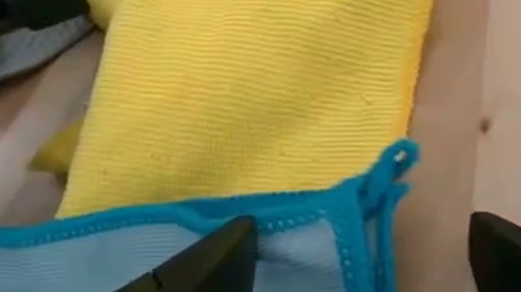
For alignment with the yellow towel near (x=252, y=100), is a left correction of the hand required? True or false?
True
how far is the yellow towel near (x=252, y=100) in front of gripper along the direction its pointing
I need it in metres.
0.03 m
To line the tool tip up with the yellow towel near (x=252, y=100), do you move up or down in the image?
Up
